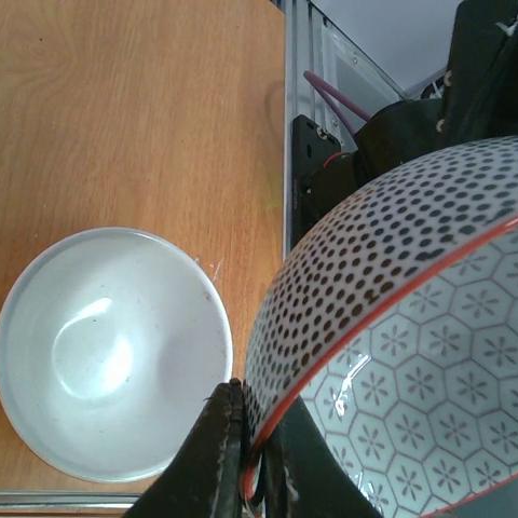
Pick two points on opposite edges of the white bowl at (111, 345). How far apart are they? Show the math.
True size ≈ 11.3 cm
Opposite edges: (35, 452), (178, 250)
Size in the image = sqrt((178 - 35)^2 + (452 - 250)^2) = 247 px
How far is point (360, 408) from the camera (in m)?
0.133
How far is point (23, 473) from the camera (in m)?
0.201
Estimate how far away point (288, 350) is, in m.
0.073
